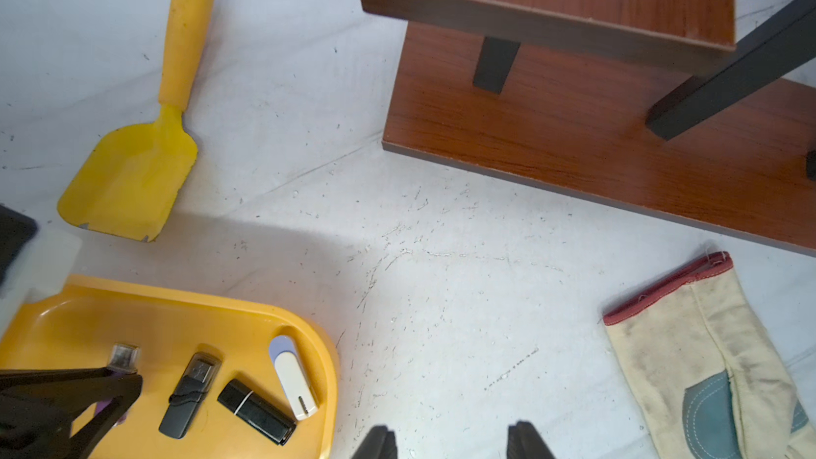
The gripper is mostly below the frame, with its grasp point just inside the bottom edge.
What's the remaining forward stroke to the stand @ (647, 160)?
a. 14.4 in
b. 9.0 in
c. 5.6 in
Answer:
b. 9.0 in
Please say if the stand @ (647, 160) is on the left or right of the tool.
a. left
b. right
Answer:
b. right
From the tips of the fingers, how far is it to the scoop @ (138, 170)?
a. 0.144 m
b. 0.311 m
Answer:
b. 0.311 m
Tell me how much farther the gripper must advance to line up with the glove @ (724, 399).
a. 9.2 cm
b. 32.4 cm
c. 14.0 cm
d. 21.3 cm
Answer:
c. 14.0 cm
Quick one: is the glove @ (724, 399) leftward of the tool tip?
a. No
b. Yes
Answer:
a. No
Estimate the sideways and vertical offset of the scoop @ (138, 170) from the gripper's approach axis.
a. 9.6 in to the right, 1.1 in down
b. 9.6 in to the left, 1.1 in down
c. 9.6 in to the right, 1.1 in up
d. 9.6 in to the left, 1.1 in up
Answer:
d. 9.6 in to the left, 1.1 in up
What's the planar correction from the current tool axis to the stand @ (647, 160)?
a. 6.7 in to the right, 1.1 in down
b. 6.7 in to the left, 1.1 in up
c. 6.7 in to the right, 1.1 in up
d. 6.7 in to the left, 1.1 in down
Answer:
c. 6.7 in to the right, 1.1 in up
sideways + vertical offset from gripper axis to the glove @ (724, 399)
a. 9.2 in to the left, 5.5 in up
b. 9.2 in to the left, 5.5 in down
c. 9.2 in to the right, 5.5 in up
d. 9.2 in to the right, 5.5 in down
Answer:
d. 9.2 in to the right, 5.5 in down
